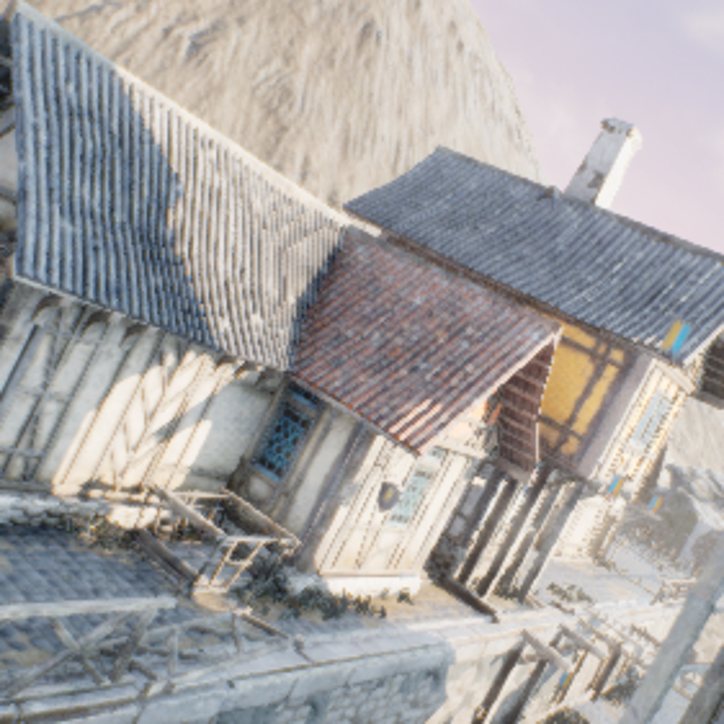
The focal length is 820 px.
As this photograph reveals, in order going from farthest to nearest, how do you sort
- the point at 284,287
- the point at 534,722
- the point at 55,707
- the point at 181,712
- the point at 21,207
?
the point at 534,722
the point at 284,287
the point at 21,207
the point at 181,712
the point at 55,707

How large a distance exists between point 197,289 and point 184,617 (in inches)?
195

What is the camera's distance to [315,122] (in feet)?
264

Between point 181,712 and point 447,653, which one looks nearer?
point 181,712

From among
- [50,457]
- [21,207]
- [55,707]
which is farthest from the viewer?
[50,457]

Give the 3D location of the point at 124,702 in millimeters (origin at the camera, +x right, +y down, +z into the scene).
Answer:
(-2510, 3716, 9208)

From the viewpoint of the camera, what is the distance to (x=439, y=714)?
16654 mm

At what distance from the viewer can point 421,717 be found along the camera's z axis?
52.4 feet

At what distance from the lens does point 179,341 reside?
13.5m

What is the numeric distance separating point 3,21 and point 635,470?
608 inches

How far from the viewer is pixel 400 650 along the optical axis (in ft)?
45.5

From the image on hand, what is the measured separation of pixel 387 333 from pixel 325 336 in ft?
3.77

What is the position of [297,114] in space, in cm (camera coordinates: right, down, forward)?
(-537, -2268, 7970)

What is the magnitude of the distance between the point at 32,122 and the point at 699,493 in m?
51.4

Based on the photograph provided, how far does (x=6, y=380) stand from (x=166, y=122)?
4897 millimetres

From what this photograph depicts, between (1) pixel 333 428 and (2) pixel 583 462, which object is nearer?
(1) pixel 333 428

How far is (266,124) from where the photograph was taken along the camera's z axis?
7725 centimetres

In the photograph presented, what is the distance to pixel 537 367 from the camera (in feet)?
51.3

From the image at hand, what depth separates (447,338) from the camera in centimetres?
1518

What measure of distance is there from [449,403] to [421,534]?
421 centimetres

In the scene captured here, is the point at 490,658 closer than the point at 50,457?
No

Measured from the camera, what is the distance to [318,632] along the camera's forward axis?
13.4 m

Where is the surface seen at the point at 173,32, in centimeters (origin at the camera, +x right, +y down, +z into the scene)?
(-1604, -2911, 7881)
